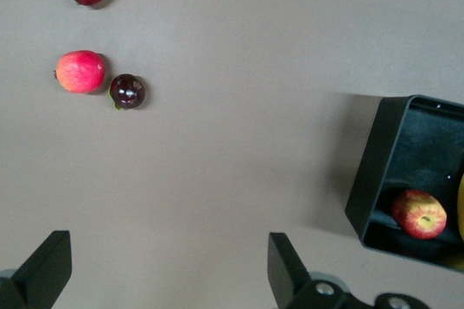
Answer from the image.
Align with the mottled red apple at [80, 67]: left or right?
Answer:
left
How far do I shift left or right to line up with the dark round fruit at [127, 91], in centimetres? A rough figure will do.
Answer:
left: 10
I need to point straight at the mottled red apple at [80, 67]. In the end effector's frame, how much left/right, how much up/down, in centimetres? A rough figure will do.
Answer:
left: 17 and up: 12
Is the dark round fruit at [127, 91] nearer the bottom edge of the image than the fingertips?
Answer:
no
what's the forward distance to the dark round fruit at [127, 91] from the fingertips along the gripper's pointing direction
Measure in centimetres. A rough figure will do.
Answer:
41
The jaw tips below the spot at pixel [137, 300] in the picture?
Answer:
no
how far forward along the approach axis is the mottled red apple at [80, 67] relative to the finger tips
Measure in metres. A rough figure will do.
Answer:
0.40
